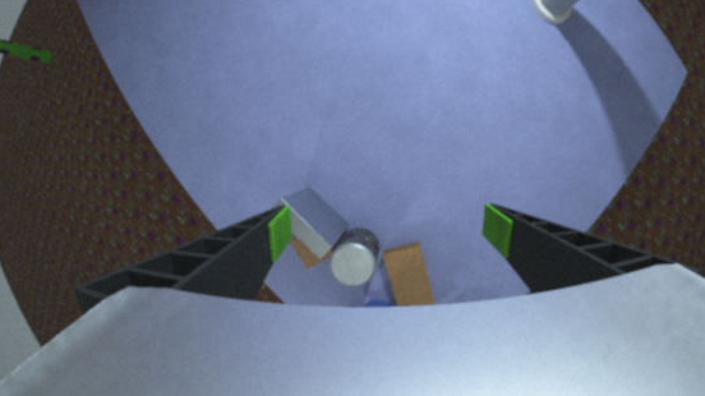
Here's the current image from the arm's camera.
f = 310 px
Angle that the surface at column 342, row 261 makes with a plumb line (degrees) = 90
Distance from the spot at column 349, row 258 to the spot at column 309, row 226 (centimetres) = 8.7
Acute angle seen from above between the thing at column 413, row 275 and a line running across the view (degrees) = 74
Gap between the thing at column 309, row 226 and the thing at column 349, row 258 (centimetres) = 0.7
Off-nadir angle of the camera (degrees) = 12
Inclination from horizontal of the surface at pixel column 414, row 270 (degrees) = 0
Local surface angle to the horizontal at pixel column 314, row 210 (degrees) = 90
